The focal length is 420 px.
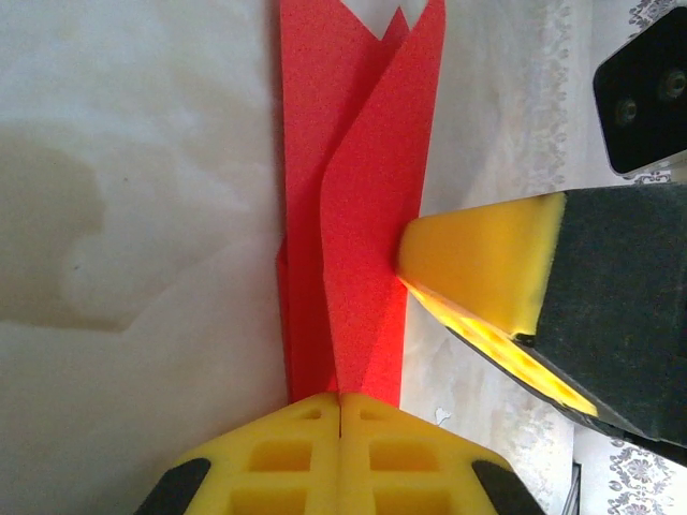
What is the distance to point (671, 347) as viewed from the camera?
0.089m

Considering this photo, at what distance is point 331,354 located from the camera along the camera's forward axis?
0.327ft

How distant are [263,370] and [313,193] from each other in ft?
0.130

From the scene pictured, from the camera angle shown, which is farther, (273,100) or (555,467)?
(555,467)

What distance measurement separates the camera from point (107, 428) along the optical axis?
0.063 m

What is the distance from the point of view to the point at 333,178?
9.7 centimetres

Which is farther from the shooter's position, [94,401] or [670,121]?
[670,121]

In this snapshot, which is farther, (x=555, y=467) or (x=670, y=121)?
(x=555, y=467)

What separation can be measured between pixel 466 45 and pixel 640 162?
0.081 metres

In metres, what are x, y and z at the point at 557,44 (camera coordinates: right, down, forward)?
(0.178, -0.175, 0.337)

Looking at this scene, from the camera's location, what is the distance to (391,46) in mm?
117

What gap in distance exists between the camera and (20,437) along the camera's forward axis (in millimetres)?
54

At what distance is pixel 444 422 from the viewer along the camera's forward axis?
0.562ft

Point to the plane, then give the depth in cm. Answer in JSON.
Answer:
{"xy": [365, 193], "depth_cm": 10.6}

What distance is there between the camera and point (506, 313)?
0.091 m

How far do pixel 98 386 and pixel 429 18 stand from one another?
13.1 cm

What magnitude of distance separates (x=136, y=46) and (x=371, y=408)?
0.075 metres

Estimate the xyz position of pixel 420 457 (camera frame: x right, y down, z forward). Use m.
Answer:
(0.014, 0.034, 0.072)
